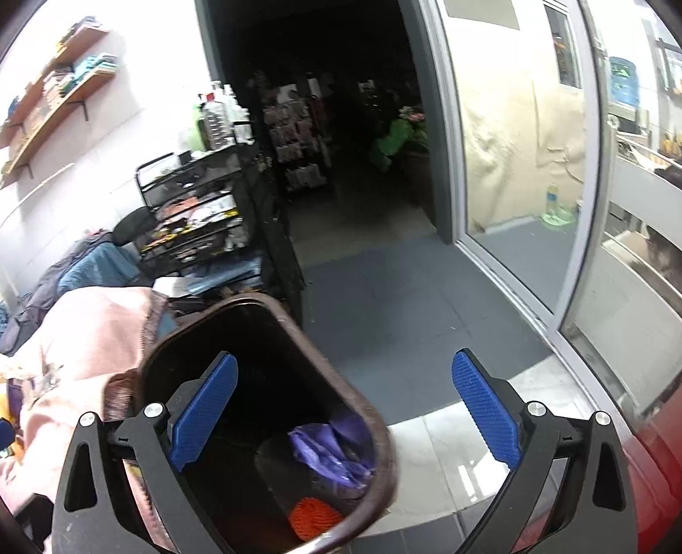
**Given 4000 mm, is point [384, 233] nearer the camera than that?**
Yes.

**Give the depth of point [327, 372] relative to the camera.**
About 214 mm.

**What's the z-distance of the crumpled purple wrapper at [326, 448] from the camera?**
About 380 mm.

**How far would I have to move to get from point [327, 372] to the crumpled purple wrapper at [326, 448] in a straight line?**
About 260 mm.

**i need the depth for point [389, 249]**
About 1626 mm.

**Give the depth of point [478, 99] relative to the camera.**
About 1010 mm.

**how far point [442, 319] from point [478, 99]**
About 1093 mm.

